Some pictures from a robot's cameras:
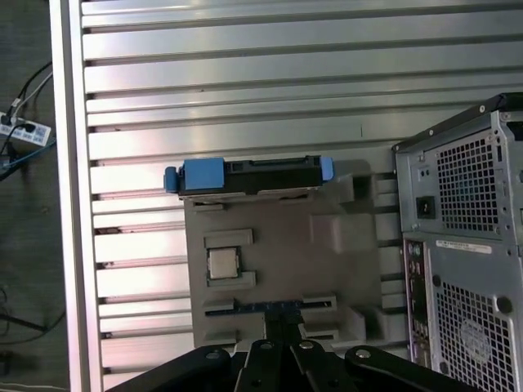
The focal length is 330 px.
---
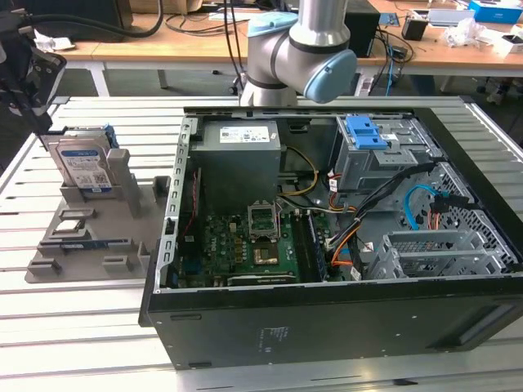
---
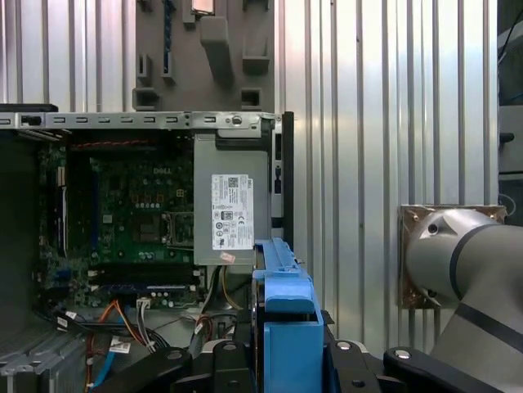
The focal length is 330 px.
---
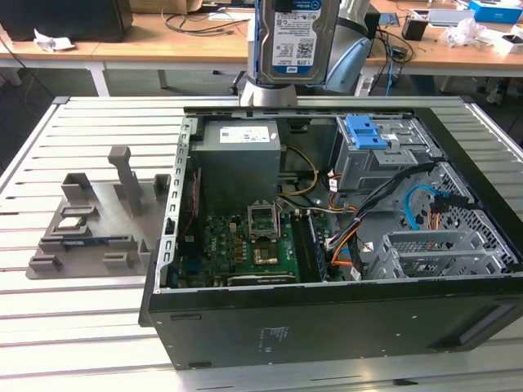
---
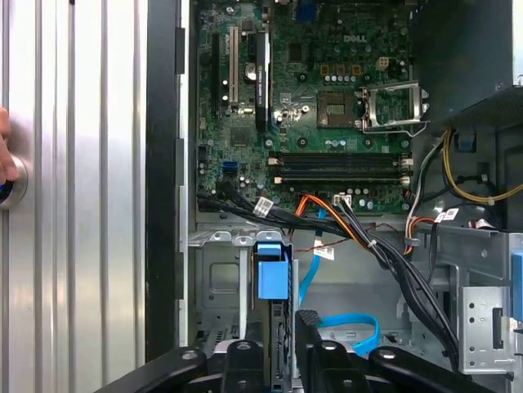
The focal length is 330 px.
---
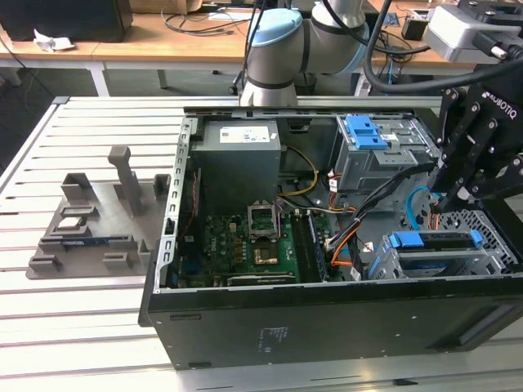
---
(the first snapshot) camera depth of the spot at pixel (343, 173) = 14.8 inches
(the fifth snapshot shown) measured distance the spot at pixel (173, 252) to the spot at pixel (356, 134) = 10.1 inches
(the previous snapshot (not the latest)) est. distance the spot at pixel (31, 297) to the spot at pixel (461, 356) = 17.6 inches
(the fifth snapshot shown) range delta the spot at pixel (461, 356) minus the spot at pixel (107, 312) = -6.3 inches
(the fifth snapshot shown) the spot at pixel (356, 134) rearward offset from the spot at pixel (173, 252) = 6.3 inches
